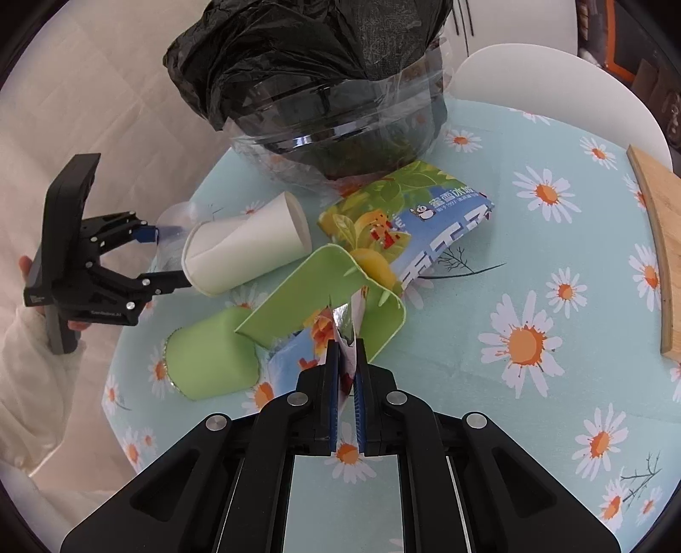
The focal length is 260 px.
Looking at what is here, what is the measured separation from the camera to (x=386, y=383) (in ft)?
0.281

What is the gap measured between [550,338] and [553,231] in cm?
8.6

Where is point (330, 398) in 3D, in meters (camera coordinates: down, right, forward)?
(0.037, -0.003, 0.078)

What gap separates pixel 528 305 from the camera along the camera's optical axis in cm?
14.1

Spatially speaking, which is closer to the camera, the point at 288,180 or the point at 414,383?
the point at 414,383

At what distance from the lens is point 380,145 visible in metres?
0.168

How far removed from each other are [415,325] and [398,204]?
81mm

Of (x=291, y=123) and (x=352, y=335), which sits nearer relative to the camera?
(x=352, y=335)

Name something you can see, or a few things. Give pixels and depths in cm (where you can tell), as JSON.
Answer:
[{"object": "yellow-blue snack bag", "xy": [417, 213], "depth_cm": 15.5}, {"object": "wooden board", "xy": [664, 255]}, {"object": "white chair", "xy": [553, 94]}, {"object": "green foam roll", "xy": [209, 362], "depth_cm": 16.3}, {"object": "green foam sheet", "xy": [315, 294], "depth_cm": 16.6}]

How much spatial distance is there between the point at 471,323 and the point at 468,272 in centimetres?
3.6

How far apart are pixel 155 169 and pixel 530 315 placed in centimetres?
65.8

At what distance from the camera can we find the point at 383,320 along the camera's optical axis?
14.6cm

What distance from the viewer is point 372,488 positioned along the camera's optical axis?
127 mm

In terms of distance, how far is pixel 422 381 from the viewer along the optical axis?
14.8 cm

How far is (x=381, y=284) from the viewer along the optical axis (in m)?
0.158

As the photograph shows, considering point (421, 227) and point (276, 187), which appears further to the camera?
point (276, 187)

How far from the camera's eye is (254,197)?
0.280 m

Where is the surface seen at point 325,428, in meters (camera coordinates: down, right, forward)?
(0.041, -0.004, 0.066)
